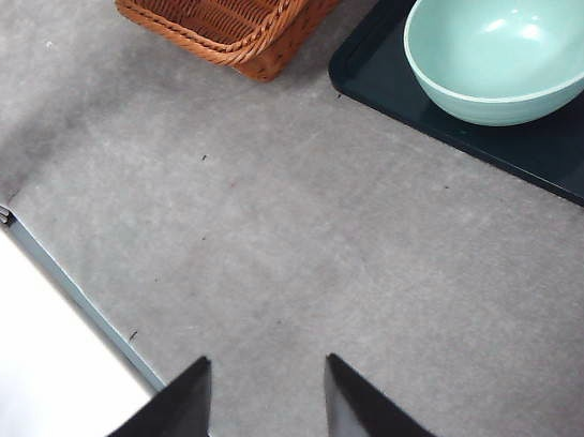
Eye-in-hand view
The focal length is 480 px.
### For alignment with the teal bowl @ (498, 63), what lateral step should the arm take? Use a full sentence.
Taken left-right from the claw, the teal bowl @ (498, 63) is located 6.4 in to the right.

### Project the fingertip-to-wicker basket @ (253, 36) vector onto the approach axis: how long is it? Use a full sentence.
In the pointing direction, the distance still to close between the jaws and the wicker basket @ (253, 36) is 11.1 in.

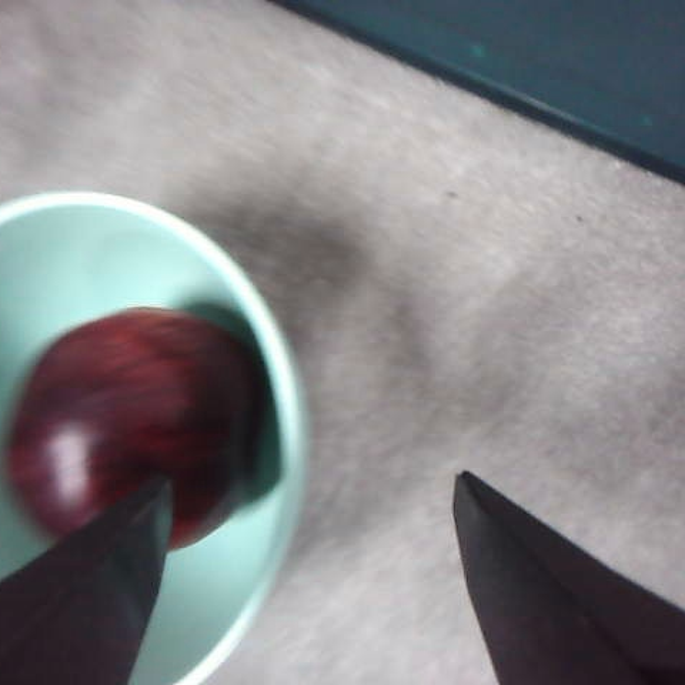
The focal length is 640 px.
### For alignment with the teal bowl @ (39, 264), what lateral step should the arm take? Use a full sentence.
Taken left-right from the claw, the teal bowl @ (39, 264) is located 2.9 in to the left.

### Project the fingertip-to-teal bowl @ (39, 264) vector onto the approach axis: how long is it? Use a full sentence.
In the pointing direction, the distance still to close between the jaws and the teal bowl @ (39, 264) is 2.6 in.

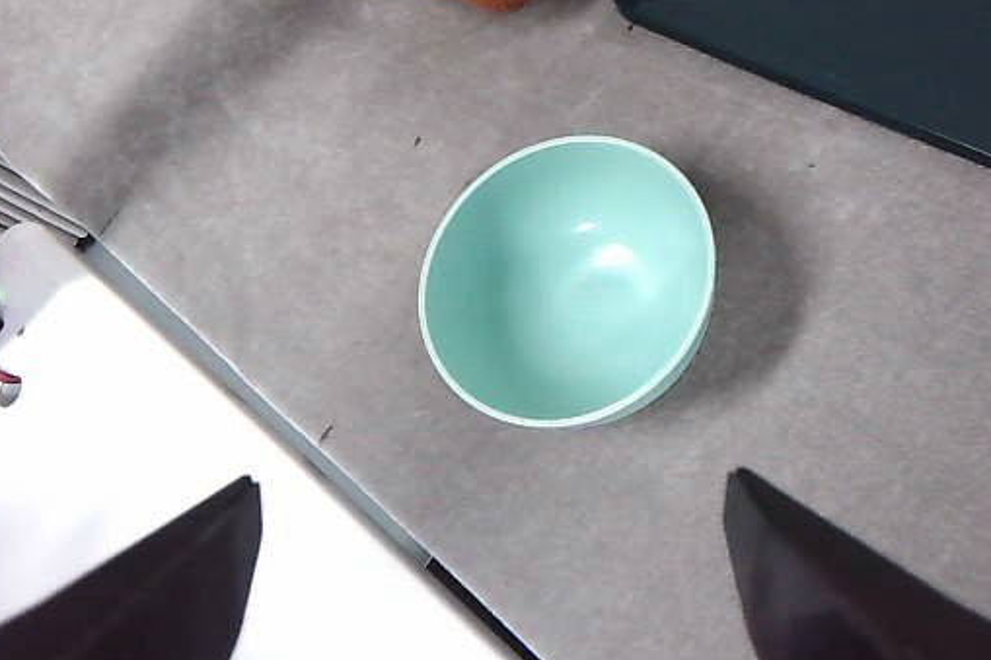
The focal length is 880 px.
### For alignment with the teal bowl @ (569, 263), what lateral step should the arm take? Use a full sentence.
Taken left-right from the claw, the teal bowl @ (569, 263) is located 1.3 in to the right.

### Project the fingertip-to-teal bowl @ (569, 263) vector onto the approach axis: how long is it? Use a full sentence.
In the pointing direction, the distance still to close between the jaws and the teal bowl @ (569, 263) is 10.4 in.

